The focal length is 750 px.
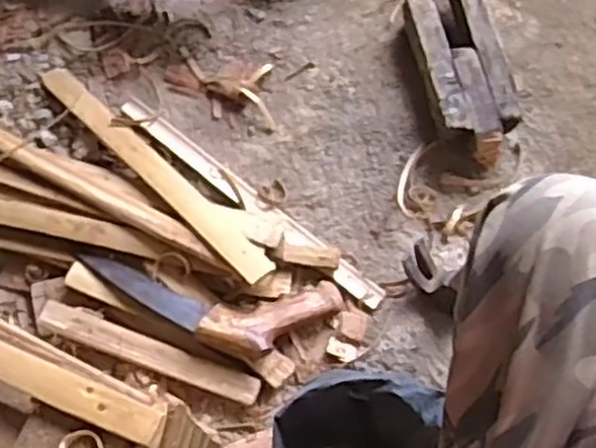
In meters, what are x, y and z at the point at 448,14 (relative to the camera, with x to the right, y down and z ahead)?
(0.189, -0.263, 0.946)

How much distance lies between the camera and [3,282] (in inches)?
32.74

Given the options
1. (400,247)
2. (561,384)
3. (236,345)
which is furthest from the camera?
(400,247)

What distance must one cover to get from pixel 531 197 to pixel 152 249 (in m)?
0.478

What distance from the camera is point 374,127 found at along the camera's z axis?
90.8 cm

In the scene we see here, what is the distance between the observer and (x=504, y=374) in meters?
0.430

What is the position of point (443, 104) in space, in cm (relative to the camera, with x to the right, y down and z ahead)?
(16.7, -13.6, 86.4)

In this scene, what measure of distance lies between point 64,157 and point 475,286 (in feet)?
1.859

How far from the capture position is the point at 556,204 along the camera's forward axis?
423 mm

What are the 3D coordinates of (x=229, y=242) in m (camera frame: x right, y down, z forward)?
(-0.073, 0.020, 0.790)

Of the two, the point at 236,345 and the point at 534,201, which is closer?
the point at 534,201

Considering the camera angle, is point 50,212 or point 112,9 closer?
point 50,212

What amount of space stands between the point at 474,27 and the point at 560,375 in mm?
577

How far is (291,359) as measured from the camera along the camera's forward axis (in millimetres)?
807

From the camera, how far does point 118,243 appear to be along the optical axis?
81.5cm

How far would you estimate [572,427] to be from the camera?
0.403m

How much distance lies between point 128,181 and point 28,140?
0.140 meters

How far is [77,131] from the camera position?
2.912ft

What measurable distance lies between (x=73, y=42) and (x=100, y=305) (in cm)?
34.1

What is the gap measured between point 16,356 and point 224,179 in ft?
1.482

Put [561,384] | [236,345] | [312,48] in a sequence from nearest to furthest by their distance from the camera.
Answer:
1. [561,384]
2. [236,345]
3. [312,48]

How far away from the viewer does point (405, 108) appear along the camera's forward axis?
90.9 centimetres
